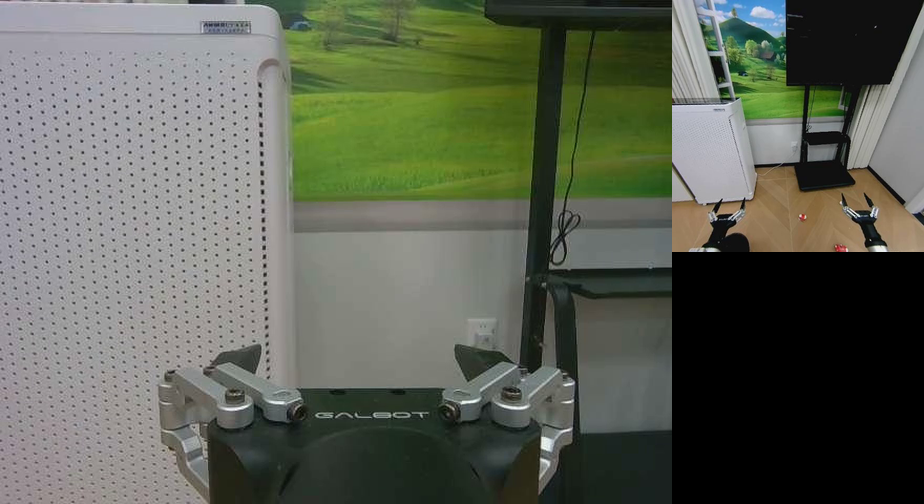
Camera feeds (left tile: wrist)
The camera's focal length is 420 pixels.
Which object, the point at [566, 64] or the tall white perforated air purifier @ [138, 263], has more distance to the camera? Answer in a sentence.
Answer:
Of the point at [566, 64] and the tall white perforated air purifier @ [138, 263], the camera is farther from the point at [566, 64].
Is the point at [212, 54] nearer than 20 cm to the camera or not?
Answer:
no
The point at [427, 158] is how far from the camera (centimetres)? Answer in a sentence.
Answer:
Measured from the camera, the point at [427, 158] is 110.9 cm away.
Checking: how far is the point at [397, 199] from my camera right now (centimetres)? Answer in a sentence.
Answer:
The point at [397, 199] is at a depth of 112.4 cm.
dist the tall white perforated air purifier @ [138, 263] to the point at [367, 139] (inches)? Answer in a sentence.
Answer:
As the crow flies, the tall white perforated air purifier @ [138, 263] to the point at [367, 139] is 27.5 in.
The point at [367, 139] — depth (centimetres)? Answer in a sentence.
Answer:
The z-distance from the camera to the point at [367, 139] is 109.8 cm.
